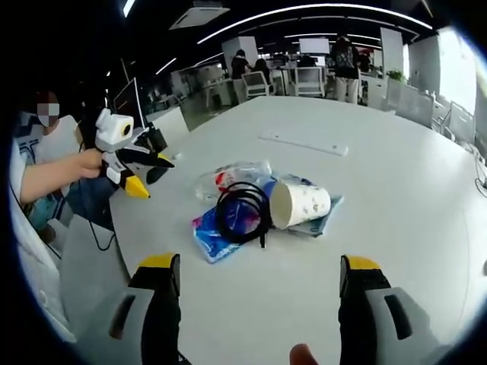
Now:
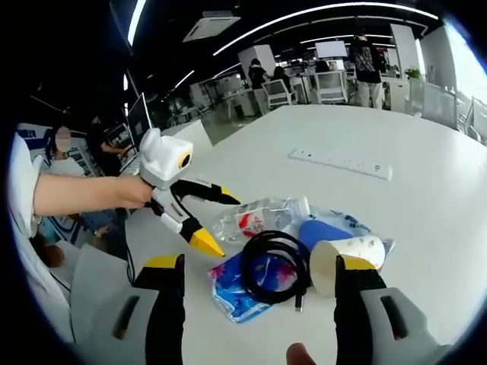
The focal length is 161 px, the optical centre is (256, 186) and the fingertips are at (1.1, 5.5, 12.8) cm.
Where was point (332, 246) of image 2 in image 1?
[287, 188]
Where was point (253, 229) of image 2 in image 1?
[227, 184]
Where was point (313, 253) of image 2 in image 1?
[272, 196]
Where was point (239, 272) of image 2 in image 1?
[215, 220]
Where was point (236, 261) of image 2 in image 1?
[212, 212]
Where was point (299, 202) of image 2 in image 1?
[262, 165]
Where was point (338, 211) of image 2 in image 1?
[295, 175]
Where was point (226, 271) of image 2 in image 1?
[204, 221]
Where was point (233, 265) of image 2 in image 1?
[210, 215]
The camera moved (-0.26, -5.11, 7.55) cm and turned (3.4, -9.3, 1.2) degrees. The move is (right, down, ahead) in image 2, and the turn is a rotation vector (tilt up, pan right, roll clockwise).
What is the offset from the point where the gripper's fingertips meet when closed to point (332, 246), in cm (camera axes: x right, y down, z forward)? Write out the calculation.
Match in image 1: (287, 188)
Lens distortion: too large to triangulate
Estimated depth ≈ 13.8 cm
Right of the camera ≈ 7.6 cm
Down from the camera ≈ 6.0 cm
From the fingertips = (right, down, depth) - fingertips = (7.6, 6.0, 13.8) - (1.1, 5.5, 12.8) = (6.5, 0.5, 1.0) cm
Would the fingertips close on that exact spot? no
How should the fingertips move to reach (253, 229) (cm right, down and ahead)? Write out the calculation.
Match in image 1: (227, 184)
Lens distortion: small
Without the rotation = (227, 184) rotated by (-3.4, 9.3, -1.2) degrees = (253, 194)
Shift in y = 194 - 229 = -35 px
Pixels from centre = 194 - 186 = 8 px
Depth = (focal length · move down - pixels from centre · move ahead) / shift = (161 · (-5.11) - 8 · 7.55) / (-35) = (-822.71 - 60.4) / (-35) = -883.11 / (-35) = 25.2 cm
Right of the camera ≈ -0.4 cm
Down from the camera ≈ 6.9 cm
From the fingertips = (right, down, depth) - fingertips = (-0.4, 6.9, 25.2) - (1.1, 5.5, 12.8) = (-1.5, 1.4, 12.4) cm
Would the fingertips close on that exact spot? no
